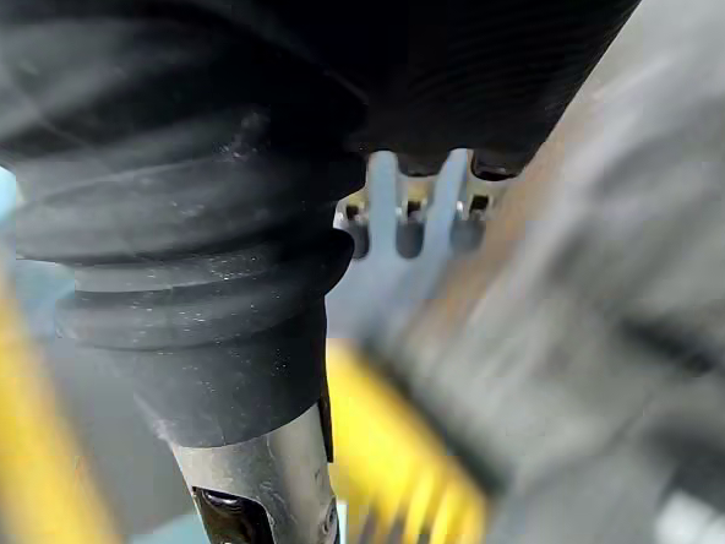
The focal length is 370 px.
What depth does the camera see the surface at (217,317) at? -> In this image, the depth of the surface at (217,317) is roughly 0.060 m.
depth from camera for the surface at (161,112) -> The picture puts the surface at (161,112) at a depth of 0.047 m.
distance from camera to the surface at (505,54)? -> By my estimate, the surface at (505,54) is 0.063 m from the camera.
Guess how far the surface at (331,199) is from the lens. -> The surface at (331,199) sits 0.072 m from the camera.
Distance of the surface at (224,297) from the lens? -> The camera sees the surface at (224,297) at a depth of 0.061 m.
Camera-to-surface at (399,72) range? -> The surface at (399,72) lies at roughly 0.065 m from the camera.
Are the camera and the surface at (225,479) more than 0.05 m apart? True or false? -> true
